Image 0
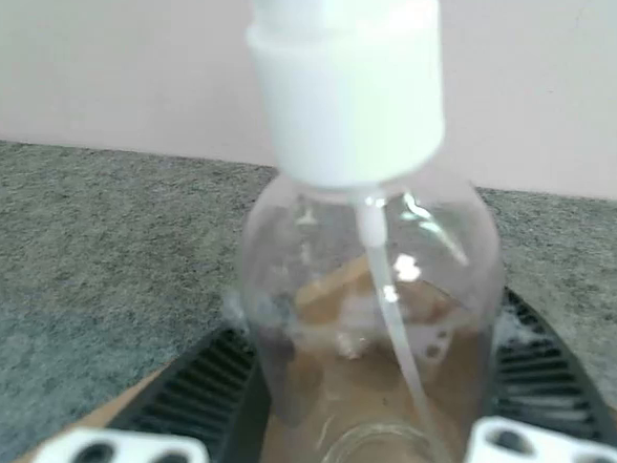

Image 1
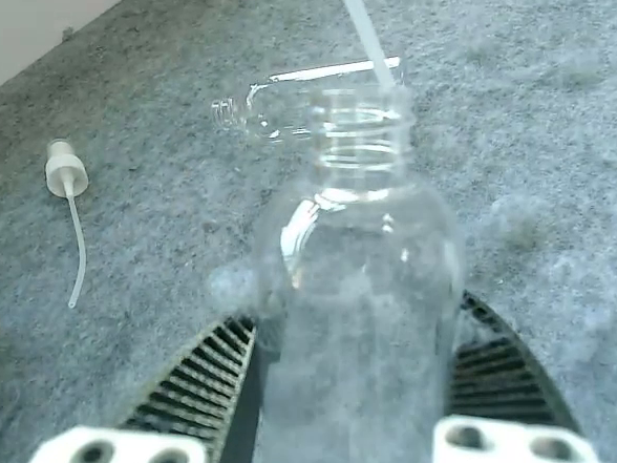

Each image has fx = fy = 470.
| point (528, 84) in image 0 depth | 26.0 centimeters |
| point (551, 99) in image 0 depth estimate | 26.2 centimeters |
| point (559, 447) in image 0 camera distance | 7.3 centimeters |
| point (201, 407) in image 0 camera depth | 9.0 centimeters |
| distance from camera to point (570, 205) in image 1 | 21.1 centimeters |
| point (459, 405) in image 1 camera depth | 9.0 centimeters |
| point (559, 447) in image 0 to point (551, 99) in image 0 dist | 23.7 centimeters |
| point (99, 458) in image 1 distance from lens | 7.4 centimeters |
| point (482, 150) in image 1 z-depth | 24.1 centimeters |
